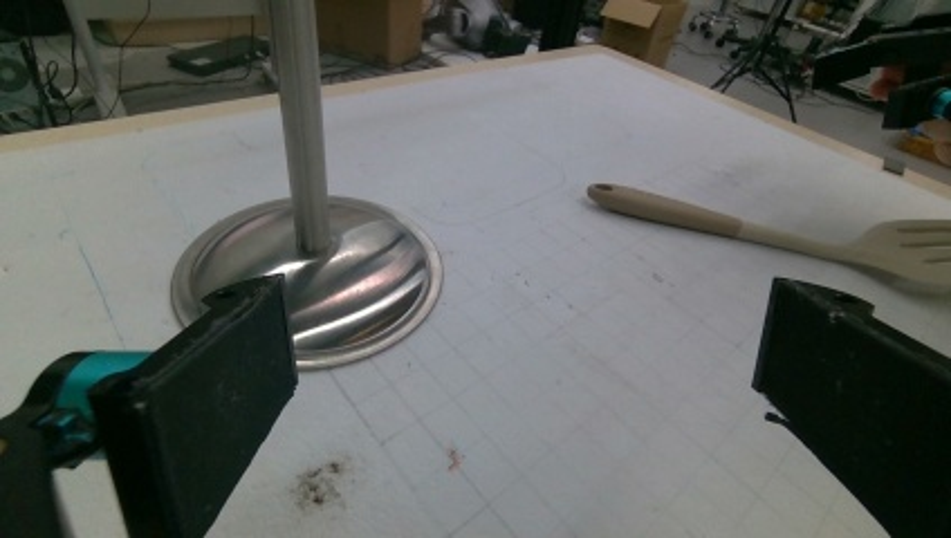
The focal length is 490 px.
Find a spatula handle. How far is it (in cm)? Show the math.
Pixel: (624, 200)
Opposite edges: (587, 190), (740, 228)
Size in the image = √((740 - 587)² + (228 - 190)²) = 158 px
Physical size ≈ 12.0 cm
Distance = focal length · physical size / size in the image = 490 · 12.0 / 158 = 37.2 cm
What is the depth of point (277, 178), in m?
0.355
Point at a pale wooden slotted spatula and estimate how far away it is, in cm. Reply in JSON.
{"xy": [902, 249], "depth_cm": 37.4}
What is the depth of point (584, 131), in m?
0.490
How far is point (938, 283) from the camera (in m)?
0.353
